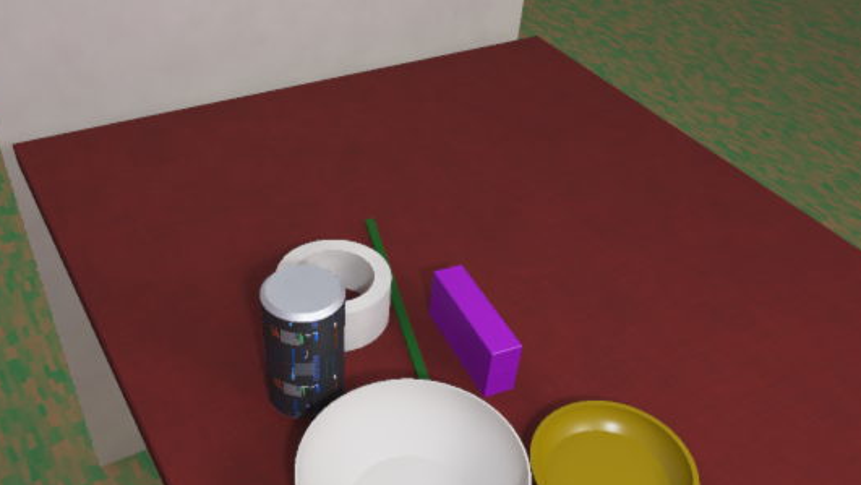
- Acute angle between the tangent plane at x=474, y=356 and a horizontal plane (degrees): 90
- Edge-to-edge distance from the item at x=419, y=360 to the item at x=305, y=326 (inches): 3
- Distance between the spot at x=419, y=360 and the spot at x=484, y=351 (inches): 3
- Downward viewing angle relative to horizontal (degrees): 38
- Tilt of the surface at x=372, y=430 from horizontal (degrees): 42
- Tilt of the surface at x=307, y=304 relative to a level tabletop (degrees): 0
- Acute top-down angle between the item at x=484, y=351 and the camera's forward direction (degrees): 29
